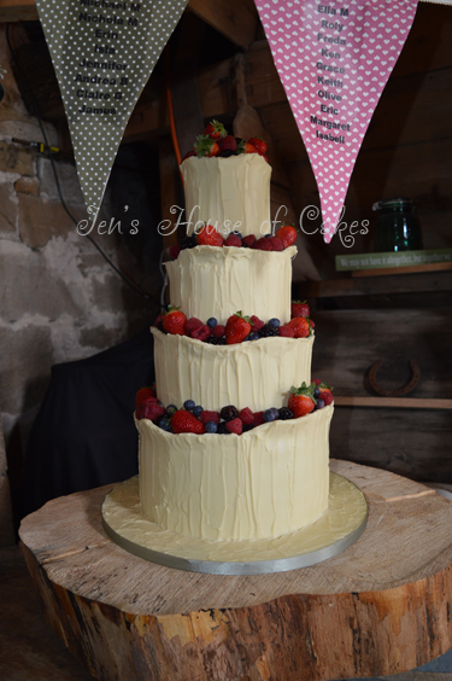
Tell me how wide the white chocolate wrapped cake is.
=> Something like 1.0 ft.
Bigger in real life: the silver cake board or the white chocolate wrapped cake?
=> In real life, the white chocolate wrapped cake.
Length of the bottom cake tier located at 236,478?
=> Around 1.0 ft long.
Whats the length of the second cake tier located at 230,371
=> My estimate is 0.8 ft.
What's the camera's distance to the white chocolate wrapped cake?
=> 4.1 ft, roughly.
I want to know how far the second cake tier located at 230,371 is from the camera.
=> I'd estimate 4.1 ft.
